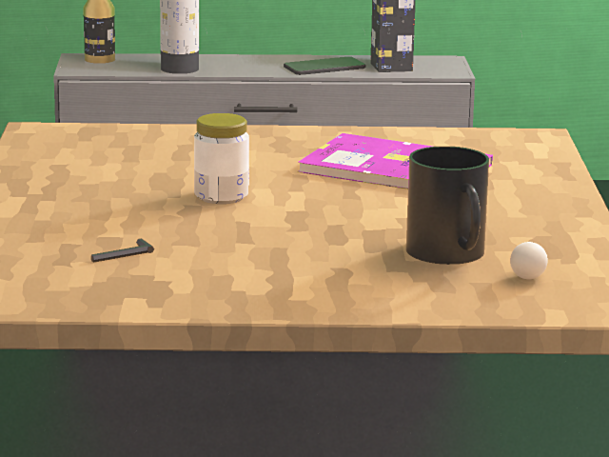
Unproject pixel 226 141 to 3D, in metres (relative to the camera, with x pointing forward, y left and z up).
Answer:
(2.172, 0.091, 0.102)

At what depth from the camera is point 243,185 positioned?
2.20 meters

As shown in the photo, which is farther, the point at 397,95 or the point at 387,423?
the point at 397,95

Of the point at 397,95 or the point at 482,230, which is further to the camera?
the point at 397,95

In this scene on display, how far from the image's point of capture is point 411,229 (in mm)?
2036

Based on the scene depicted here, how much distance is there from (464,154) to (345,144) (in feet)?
1.16

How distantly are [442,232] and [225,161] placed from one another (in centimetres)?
30.5

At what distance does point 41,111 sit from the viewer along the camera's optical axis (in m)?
4.60

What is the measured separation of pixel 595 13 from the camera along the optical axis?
457.5 centimetres

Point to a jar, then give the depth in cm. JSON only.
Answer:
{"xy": [221, 158], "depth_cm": 217.5}

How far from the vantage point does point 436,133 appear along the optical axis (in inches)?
98.00

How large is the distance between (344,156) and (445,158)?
0.956 feet

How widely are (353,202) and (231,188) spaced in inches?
5.79

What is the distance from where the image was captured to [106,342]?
185.8cm

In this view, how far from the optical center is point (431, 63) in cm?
377.2

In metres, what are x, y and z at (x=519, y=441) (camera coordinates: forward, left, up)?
(3.300, -0.381, -0.377)

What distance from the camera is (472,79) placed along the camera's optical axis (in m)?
3.67

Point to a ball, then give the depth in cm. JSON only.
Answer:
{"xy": [528, 260], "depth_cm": 196.1}

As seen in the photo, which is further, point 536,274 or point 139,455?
point 139,455
